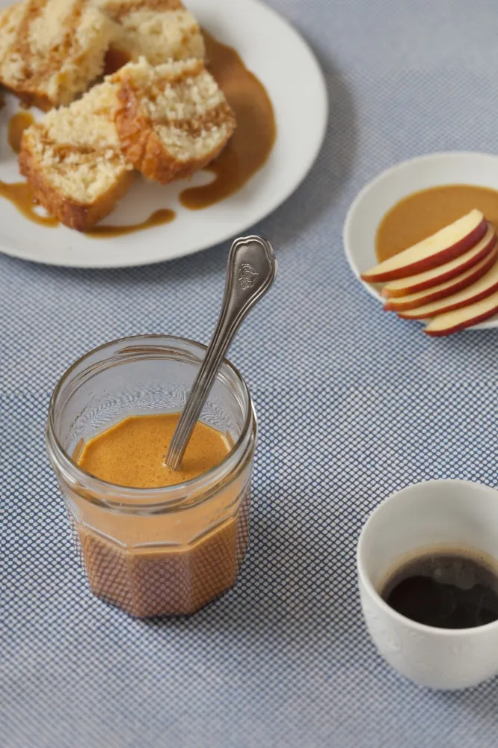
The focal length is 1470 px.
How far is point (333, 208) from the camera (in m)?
0.76
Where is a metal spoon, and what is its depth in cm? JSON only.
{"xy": [232, 313], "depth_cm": 56.7}
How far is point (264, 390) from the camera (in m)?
0.67
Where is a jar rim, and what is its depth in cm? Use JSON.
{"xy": [155, 492], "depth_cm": 52.6}
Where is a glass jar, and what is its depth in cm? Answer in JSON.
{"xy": [165, 519], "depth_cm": 54.0}
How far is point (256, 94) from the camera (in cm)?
80.2
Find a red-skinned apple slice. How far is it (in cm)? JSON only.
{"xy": [431, 249], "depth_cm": 69.5}
